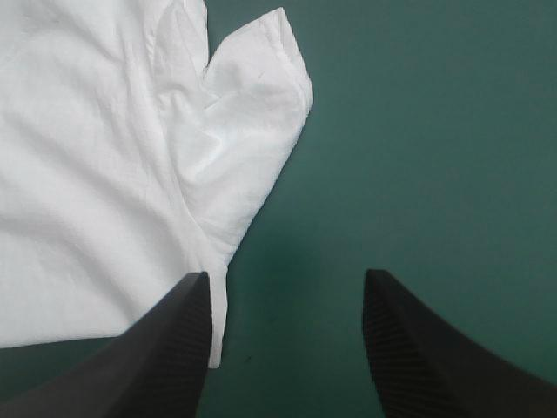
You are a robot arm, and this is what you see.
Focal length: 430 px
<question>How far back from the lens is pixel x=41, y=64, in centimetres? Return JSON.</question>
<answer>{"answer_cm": 31.1}</answer>
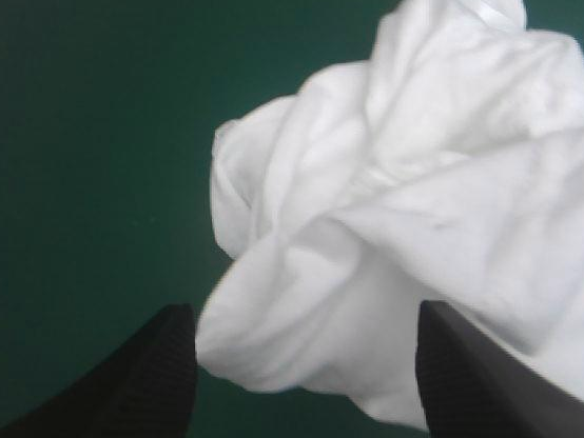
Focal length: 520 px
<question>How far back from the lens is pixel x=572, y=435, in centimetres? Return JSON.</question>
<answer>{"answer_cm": 6.9}</answer>
